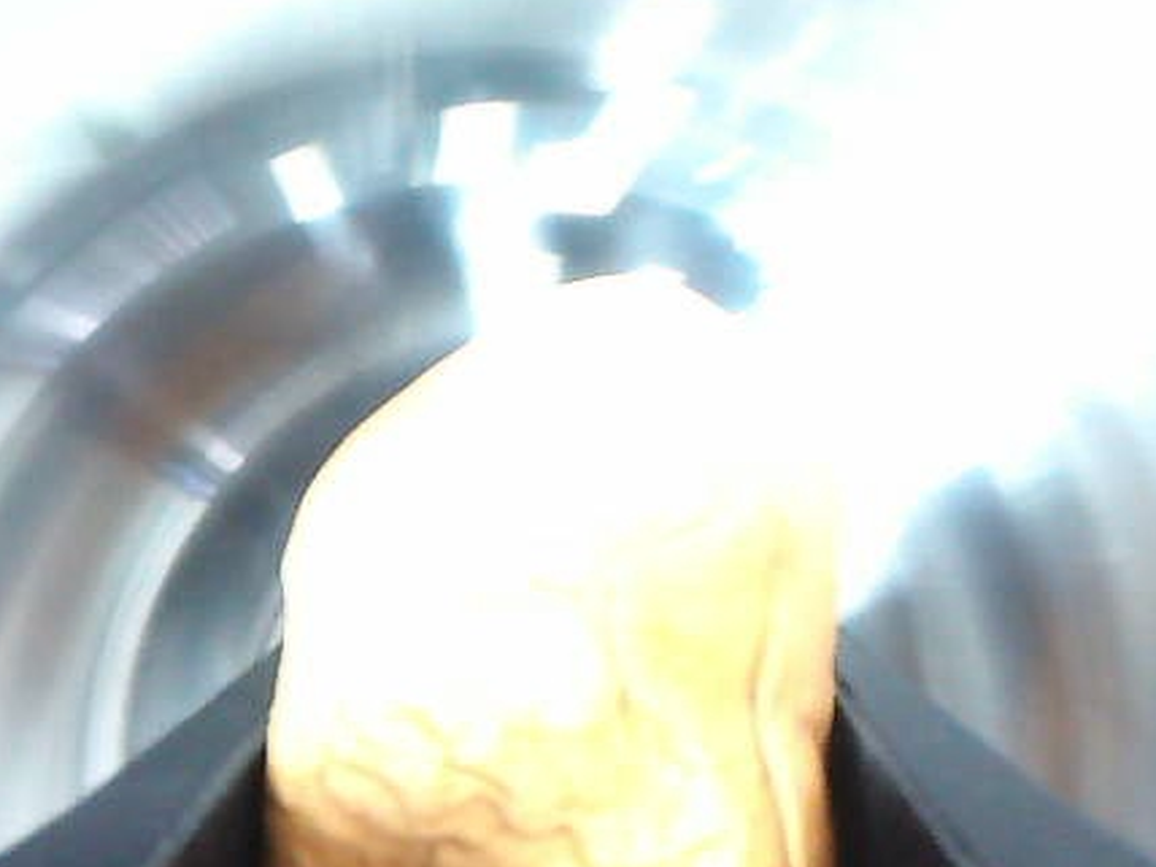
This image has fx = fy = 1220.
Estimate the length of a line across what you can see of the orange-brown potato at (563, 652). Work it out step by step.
True size ≈ 4.2 cm
Edges: (284, 652), (830, 652)
Size in pixels = 830 − 284 = 546 px
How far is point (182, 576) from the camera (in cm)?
27.8
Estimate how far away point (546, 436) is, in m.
0.09
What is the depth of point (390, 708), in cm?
8.4
